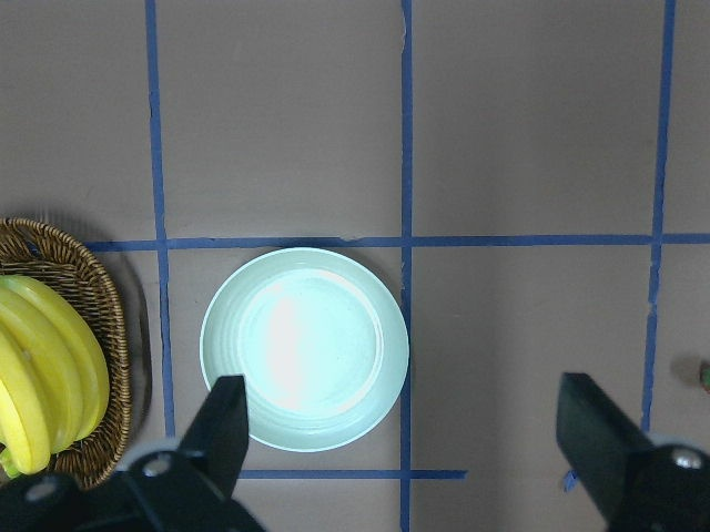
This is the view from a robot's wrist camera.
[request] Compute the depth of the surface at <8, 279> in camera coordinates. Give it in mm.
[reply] 469
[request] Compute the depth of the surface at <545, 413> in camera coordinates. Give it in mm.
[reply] 519
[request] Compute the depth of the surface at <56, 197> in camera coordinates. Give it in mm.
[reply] 505
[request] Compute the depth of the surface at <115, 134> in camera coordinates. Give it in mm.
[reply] 497
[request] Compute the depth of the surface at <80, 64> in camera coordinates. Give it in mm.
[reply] 491
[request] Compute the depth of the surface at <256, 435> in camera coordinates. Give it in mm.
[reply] 509
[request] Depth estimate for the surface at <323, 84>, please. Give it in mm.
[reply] 487
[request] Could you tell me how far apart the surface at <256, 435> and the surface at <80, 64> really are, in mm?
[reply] 393
